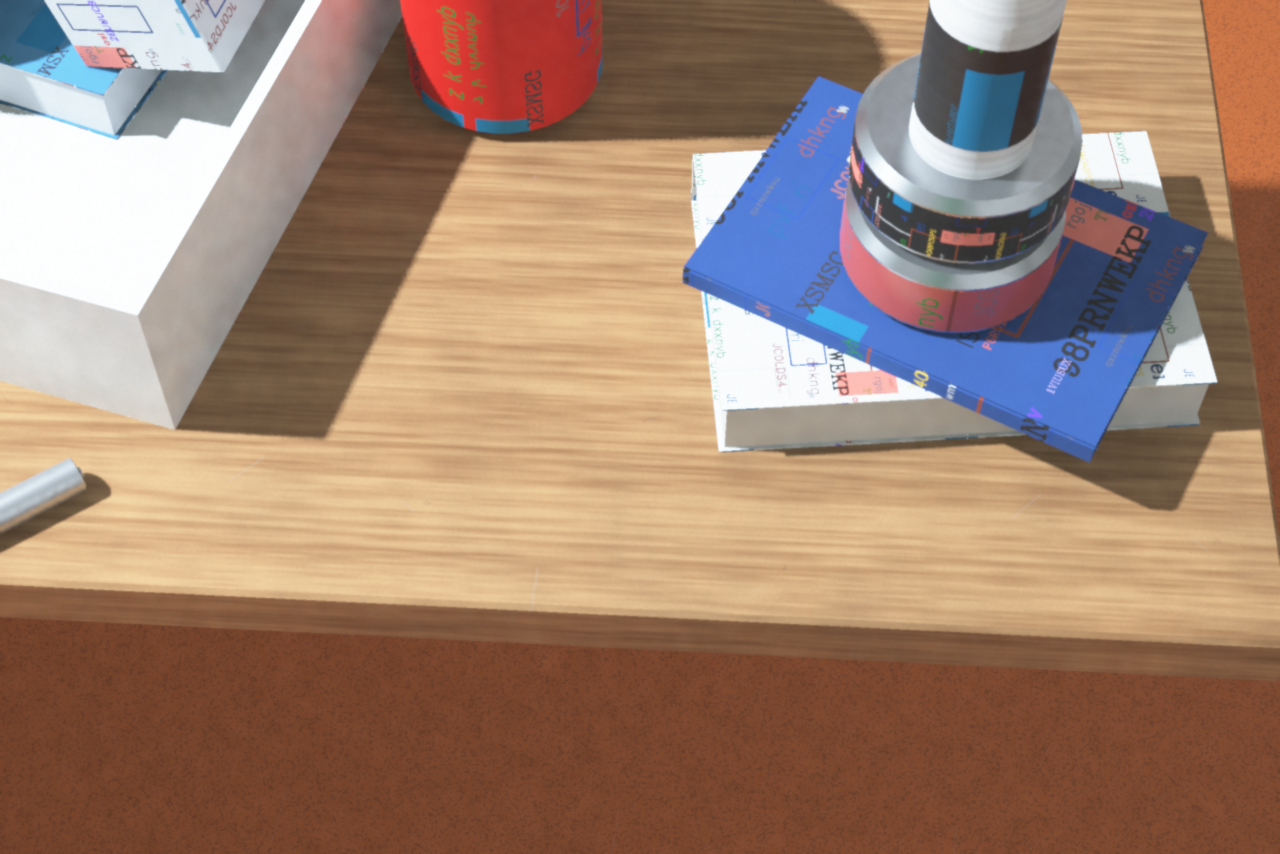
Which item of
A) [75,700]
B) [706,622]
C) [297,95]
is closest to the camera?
[706,622]

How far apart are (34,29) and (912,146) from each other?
399 millimetres

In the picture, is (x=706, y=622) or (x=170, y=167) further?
(x=170, y=167)

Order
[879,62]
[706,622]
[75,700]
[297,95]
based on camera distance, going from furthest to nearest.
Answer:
[75,700] → [879,62] → [297,95] → [706,622]

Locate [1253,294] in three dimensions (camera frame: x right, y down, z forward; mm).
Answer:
(494, -107, 1647)

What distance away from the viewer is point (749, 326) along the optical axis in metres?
0.808

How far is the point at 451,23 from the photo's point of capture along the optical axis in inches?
33.39

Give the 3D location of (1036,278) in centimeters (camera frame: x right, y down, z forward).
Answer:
(15.1, -5.7, 78.0)

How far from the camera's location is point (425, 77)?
0.890 meters

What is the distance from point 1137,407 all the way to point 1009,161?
12.6 centimetres

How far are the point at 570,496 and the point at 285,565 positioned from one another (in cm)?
11.3

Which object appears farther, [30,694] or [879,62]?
[30,694]

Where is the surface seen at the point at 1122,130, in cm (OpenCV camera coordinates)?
(21.4, -13.2, 90.8)

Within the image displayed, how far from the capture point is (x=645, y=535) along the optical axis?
2.585ft

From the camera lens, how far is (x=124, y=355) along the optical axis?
0.780 metres

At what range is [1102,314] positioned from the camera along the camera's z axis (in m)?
0.800

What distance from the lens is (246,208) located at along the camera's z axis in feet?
2.714

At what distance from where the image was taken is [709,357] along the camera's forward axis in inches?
32.87

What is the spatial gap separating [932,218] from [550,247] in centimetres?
18.9

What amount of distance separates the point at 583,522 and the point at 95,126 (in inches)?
11.65

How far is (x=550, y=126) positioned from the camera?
35.75 inches

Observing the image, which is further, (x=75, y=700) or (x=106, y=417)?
(x=75, y=700)

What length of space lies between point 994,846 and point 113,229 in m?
0.780
